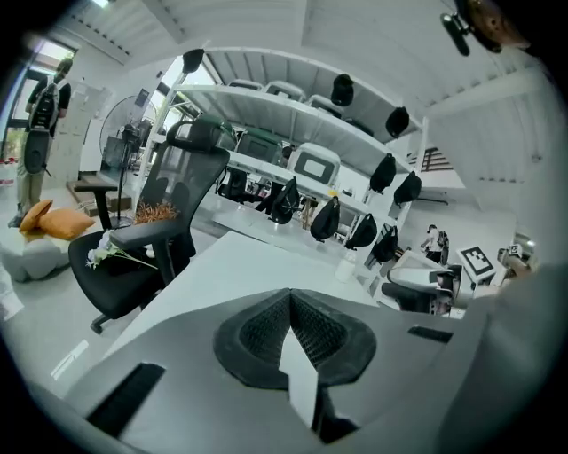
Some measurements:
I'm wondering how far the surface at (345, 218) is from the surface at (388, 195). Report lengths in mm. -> 542 millimetres
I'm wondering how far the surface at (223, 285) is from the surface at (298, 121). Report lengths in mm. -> 1056 millimetres
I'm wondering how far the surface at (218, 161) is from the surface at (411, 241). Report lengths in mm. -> 5109 millimetres
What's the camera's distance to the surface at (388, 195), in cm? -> 123.2 centimetres
